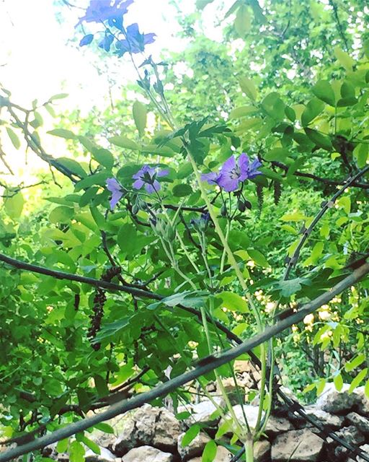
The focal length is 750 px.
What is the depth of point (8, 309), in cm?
101.1
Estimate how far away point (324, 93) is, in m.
0.813
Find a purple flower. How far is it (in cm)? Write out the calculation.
Pixel: (233, 172)
Opposite edges: (204, 180), (260, 162)
Span in the image = sqrt((260 - 204)^2 + (180 - 162)^2) = 59 px
True span ≈ 6.3 cm
Distance from the camera = focal length * true span / span in the image = 750 * 6.3 / 59 = 80.1 cm
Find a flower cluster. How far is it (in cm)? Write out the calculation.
Pixel: (139, 182)
Opposite edges: (112, 193), (168, 171)
Span in the image = sqrt((168 - 112)^2 + (193 - 171)^2) = 60 px
True span ≈ 6.3 cm
Distance from the camera = focal length * true span / span in the image = 750 * 6.3 / 60 = 78.8 cm
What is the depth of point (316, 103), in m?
0.823
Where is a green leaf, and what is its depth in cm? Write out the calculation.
Pixel: (140, 116)
Opposite edges: (138, 101), (142, 136)
Span in the image = sqrt((142 - 138)^2 + (136 - 101)^2) = 35 px
True span ≈ 3.8 cm
Distance from the camera = focal length * true span / span in the image = 750 * 3.8 / 35 = 81.4 cm
